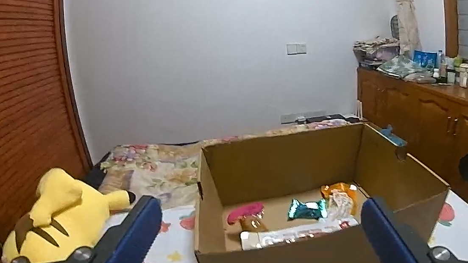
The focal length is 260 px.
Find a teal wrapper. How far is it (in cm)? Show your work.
Location: (307, 210)
Edges: (288, 209), (326, 209)
Apparent span = 326 - 288 = 38 px
Physical span ~ 6.4 cm
Depth = focal length * physical span / apparent span = 260 * 6.4 / 38 = 43.8 cm
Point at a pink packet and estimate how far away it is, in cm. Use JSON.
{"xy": [246, 211], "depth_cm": 39.4}
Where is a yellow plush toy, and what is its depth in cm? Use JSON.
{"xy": [57, 217], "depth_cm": 47.6}
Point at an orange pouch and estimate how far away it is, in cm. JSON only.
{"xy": [339, 192], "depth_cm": 44.8}
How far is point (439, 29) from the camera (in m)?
1.594
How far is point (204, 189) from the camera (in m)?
0.349
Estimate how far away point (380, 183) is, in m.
0.413
